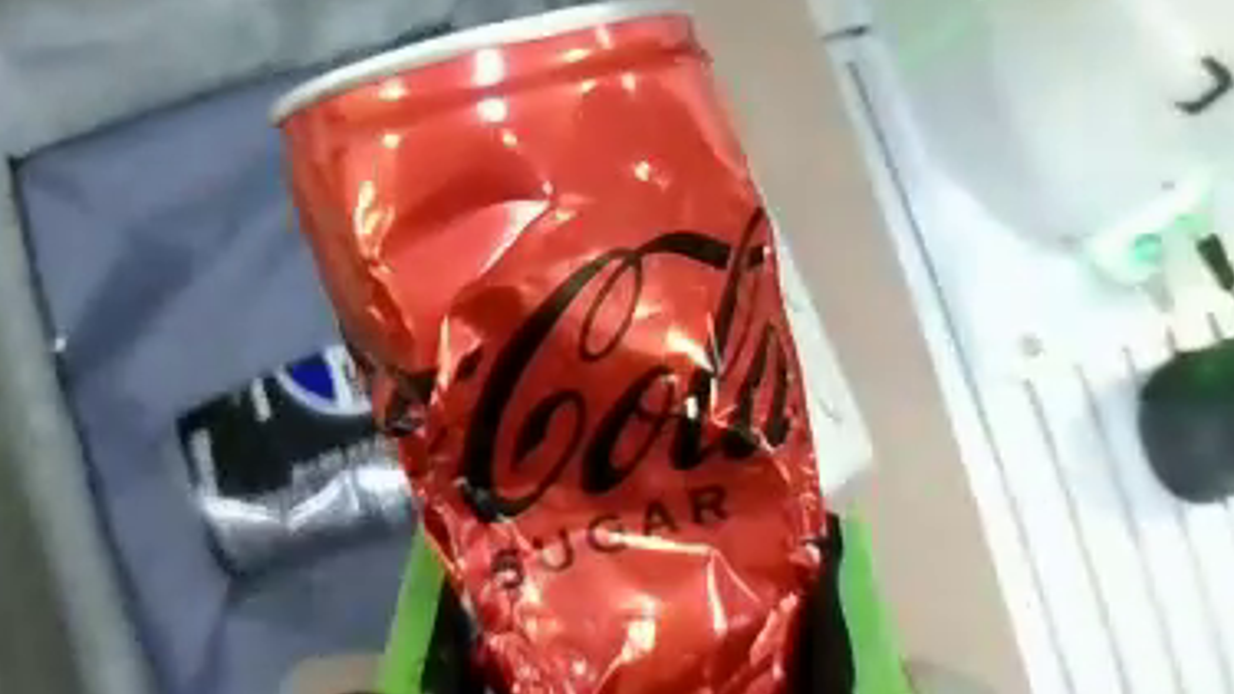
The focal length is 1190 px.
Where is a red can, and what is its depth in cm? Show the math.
Pixel: (531, 202)
Edge pixels: (446, 559), (809, 453)
Size in pixels = sqrt((809 - 446)^2 + (559 - 453)^2) = 378 px
Actual size ≈ 4.1 cm
Depth = focal length * actual size / size in pixels = 1190 * 4.1 / 378 = 12.9 cm
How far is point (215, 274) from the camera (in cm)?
38.7
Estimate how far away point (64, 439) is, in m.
0.362
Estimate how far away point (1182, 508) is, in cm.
54.3
